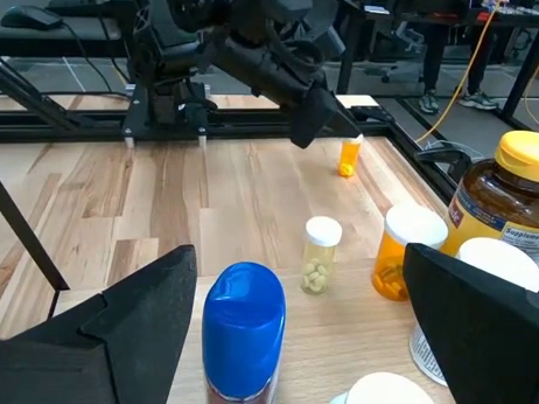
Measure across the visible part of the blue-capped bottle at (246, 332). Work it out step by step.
Physical size ≈ 3.8 cm
Endpoints: (202, 332), (284, 332)
Apparent size = 284 - 202 = 82 px
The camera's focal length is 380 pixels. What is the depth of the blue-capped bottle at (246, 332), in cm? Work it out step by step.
Distance = focal length * physical size / apparent size = 380 * 3.8 / 82 = 17.6 cm
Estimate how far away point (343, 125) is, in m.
0.467
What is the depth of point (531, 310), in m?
0.066
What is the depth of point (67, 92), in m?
0.703
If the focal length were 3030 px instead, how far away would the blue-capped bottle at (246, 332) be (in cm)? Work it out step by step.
Distance = focal length * physical size / apparent size = 3030 * 3.8 / 82 = 140.4 cm
